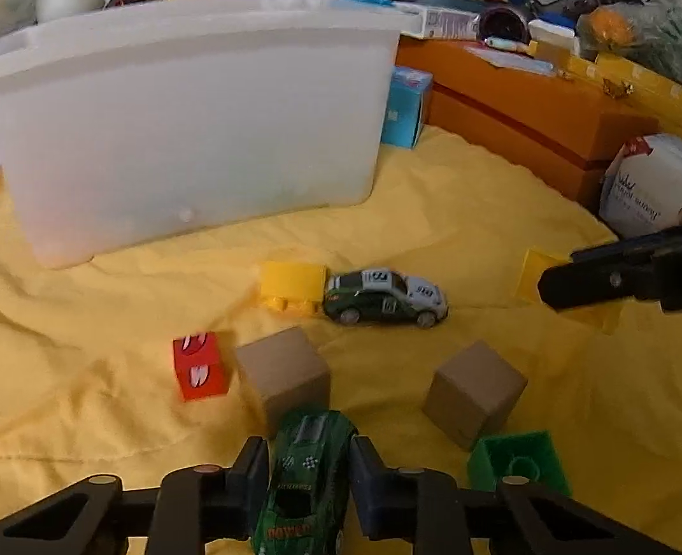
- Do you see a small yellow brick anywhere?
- Yes.
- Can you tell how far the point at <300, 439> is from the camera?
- 14.6 centimetres.
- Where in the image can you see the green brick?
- <518, 461>
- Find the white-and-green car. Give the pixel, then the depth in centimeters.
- <384, 296>, 23.4 centimetres
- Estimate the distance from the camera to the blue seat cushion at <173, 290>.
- I don't see a blue seat cushion.
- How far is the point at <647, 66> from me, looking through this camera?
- Its depth is about 40.4 centimetres.
